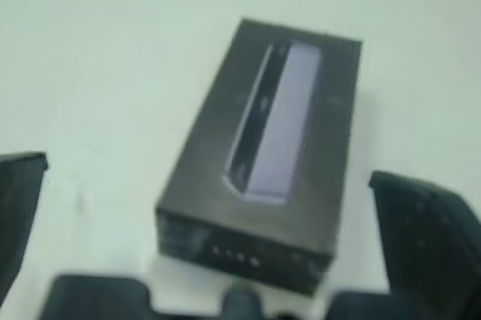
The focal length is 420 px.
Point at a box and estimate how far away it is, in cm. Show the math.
Pixel: (249, 203)
Edge pixels: (188, 139), (345, 170)
Span in the image = √((345 − 188)² + (170 − 139)²) = 160 px
True span ≈ 5.0 cm
Distance from the camera = focal length × true span / span in the image = 420 × 5.0 / 160 = 13.1 cm
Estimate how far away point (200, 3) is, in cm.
23.8
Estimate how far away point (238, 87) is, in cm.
15.4
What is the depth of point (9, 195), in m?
0.093
